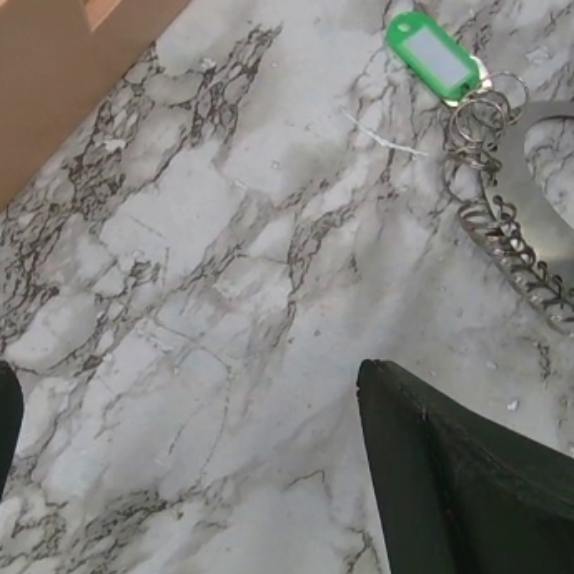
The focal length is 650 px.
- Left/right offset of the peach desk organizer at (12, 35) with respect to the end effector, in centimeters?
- It's 5.8 cm to the left.
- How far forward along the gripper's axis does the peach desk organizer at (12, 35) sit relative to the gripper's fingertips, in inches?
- I'd say 4.6 in.
